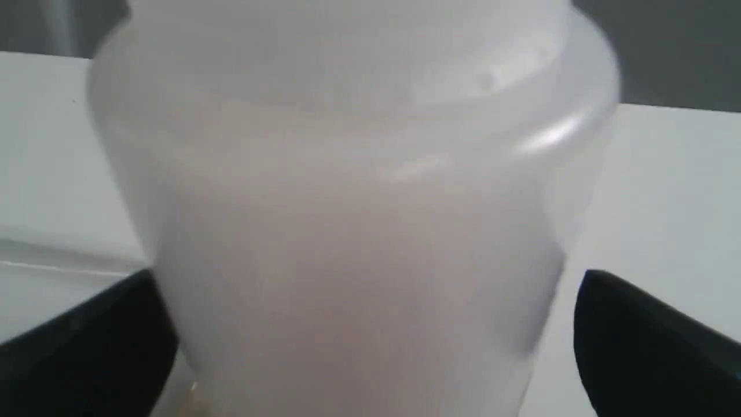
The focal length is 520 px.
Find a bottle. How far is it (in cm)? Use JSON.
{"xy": [358, 231], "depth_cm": 22.9}
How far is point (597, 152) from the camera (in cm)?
29.9
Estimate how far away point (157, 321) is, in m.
0.100
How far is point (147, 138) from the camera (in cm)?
28.5
